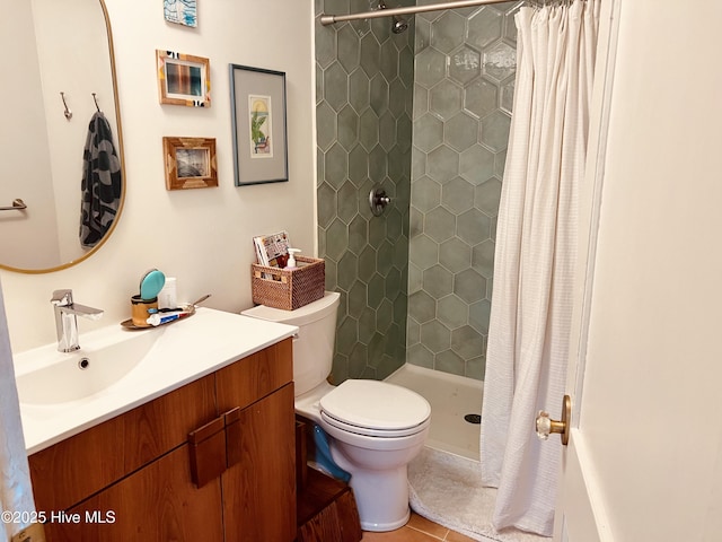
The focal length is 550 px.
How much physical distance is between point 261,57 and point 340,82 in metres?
0.50

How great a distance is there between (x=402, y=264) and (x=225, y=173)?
1.53 m

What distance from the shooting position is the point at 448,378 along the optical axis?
11.1ft

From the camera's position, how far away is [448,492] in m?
2.37

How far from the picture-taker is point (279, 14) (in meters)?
2.12

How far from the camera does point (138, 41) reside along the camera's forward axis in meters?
1.65

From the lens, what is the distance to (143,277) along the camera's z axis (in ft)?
5.66

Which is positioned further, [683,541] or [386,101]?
[386,101]

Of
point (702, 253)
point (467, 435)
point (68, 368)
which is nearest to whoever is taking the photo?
point (702, 253)

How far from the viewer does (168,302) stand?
1773 mm

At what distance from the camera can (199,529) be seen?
1467 mm

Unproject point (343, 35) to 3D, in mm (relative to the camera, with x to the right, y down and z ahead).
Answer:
(-79, -1058, 2467)

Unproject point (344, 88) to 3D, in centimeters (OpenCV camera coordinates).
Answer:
(-8, -84, 252)

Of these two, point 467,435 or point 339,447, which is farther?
point 467,435

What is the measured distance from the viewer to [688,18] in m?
0.53

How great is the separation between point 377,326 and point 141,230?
5.34 ft

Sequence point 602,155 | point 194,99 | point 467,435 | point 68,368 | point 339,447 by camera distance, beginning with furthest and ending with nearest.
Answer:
point 467,435, point 339,447, point 194,99, point 68,368, point 602,155

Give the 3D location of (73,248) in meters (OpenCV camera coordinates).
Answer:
(-0.82, -0.06, 1.56)

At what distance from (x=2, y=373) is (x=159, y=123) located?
1417mm

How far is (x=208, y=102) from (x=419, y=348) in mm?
2118

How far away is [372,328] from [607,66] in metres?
2.31

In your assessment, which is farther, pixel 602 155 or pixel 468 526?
pixel 468 526

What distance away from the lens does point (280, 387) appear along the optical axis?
5.57 ft
